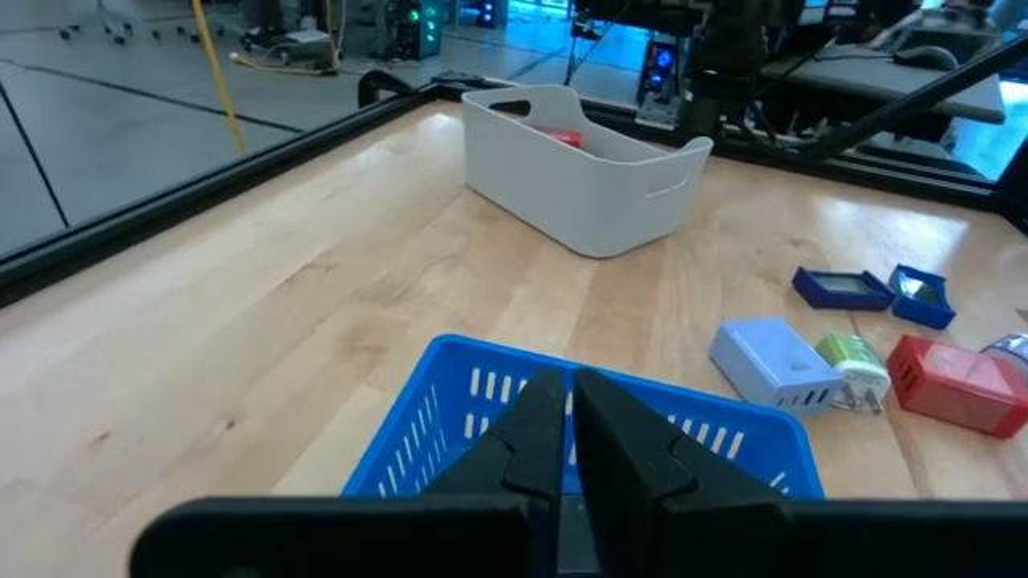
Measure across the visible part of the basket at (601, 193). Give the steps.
True span ≈ 20.8 cm
Edge pixels: (465, 131), (686, 211)
Span in the image = √((686 - 465)² + (211 - 131)²) = 235 px
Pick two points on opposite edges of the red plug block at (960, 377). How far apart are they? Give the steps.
True span ≈ 4.7 cm
Edge pixels: (947, 422), (969, 351)
Span in the image = √((969 - 947)² + (422 - 351)²) = 74 px
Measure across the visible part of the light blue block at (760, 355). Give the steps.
True span ≈ 7.1 cm
Edge pixels: (726, 321), (816, 411)
Span in the image = √((816 - 726)² + (411 - 321)²) = 127 px
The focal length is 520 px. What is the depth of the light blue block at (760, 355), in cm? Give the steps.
Distance from the camera = focal length · true span / span in the image = 520 · 7.1 / 127 = 29.1 cm
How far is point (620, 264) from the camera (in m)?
0.422
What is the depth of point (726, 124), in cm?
70.2
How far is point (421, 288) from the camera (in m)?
0.362
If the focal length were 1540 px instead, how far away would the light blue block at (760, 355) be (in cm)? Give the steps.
Distance from the camera = focal length · true span / span in the image = 1540 · 7.1 / 127 = 86.1 cm
